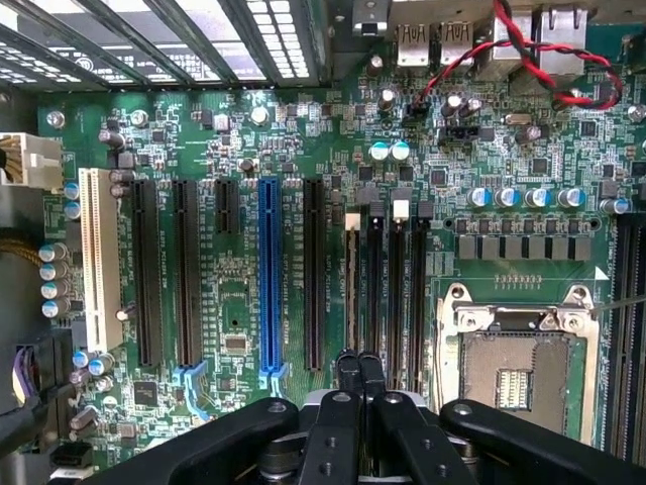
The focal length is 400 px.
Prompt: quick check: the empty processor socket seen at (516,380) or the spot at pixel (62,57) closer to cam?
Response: the spot at pixel (62,57)

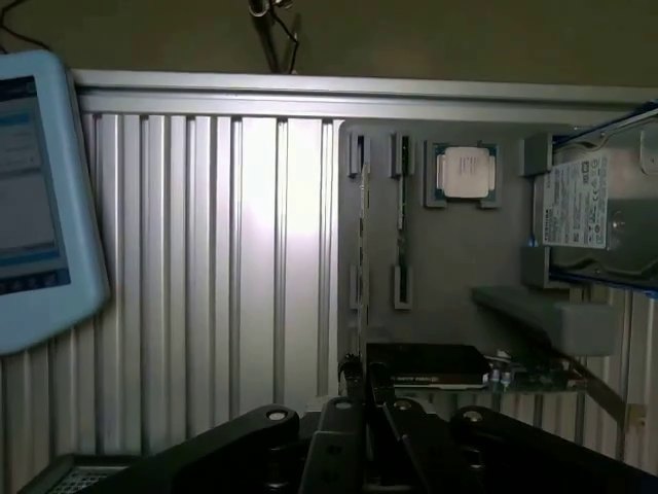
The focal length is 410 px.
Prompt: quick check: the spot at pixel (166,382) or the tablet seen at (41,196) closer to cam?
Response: the tablet seen at (41,196)

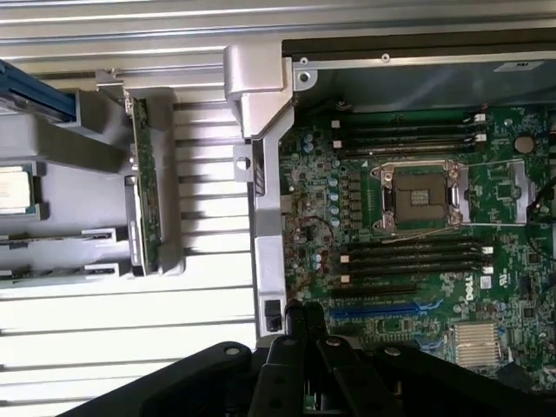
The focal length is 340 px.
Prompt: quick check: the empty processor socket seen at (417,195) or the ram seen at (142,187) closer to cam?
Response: the ram

